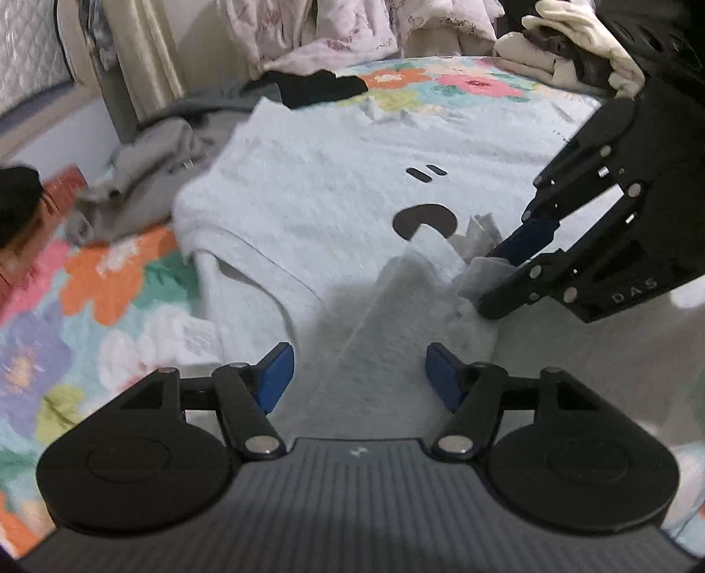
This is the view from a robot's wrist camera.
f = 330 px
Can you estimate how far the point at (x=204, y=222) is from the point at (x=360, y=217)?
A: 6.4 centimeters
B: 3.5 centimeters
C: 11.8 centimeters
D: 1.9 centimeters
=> C
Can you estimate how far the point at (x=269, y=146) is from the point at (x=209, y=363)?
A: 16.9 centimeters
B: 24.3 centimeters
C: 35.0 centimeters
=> B
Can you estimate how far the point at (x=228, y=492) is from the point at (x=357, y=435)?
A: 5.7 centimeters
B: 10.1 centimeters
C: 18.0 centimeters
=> B
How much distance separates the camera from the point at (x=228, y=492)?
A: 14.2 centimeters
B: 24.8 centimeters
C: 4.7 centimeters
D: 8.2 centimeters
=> C
